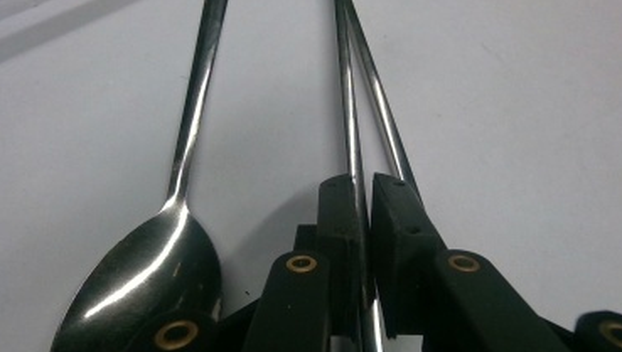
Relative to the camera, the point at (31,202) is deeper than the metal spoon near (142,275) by 1.0in.
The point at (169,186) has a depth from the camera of 4.4in.
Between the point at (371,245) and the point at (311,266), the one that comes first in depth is the point at (311,266).
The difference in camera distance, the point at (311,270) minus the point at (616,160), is -2.6in.
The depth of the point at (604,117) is 5.5in.
